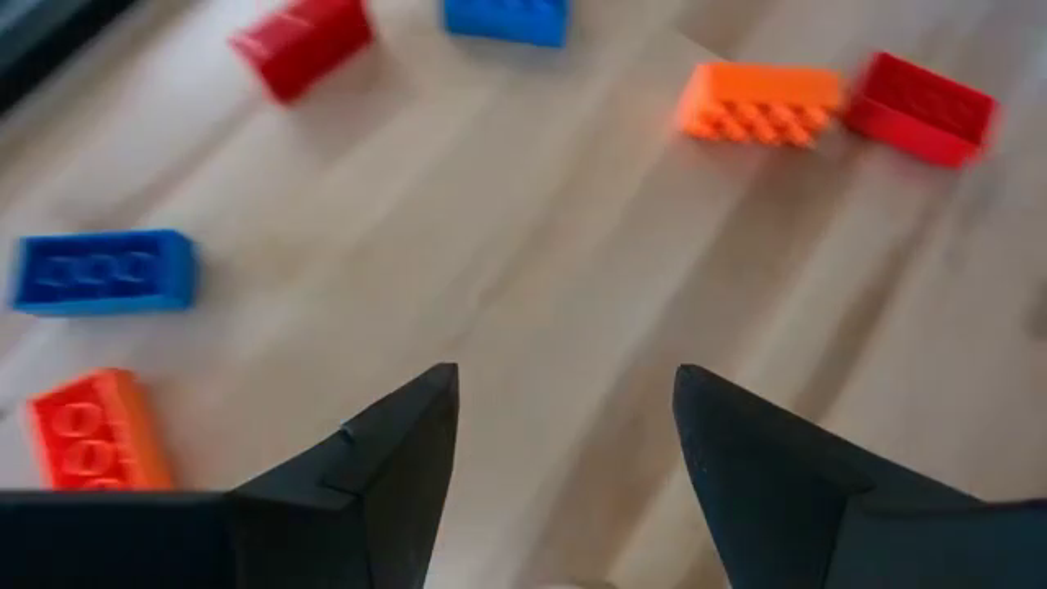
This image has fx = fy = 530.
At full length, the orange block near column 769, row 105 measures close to 71mm.
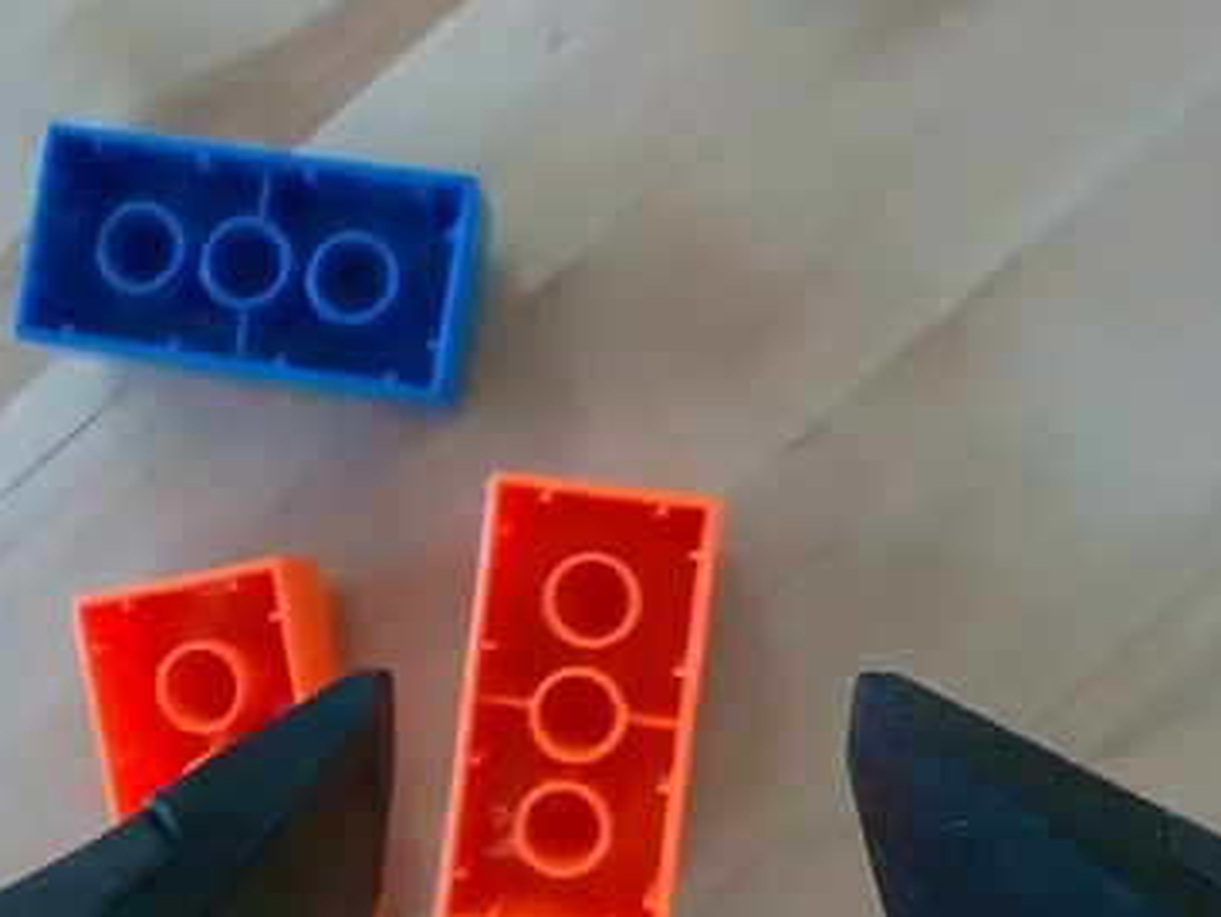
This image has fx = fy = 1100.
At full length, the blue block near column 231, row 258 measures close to 65mm.
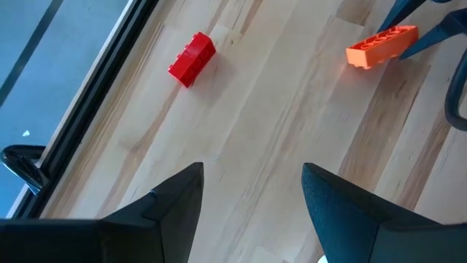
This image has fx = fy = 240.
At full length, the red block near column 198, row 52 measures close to 62mm.
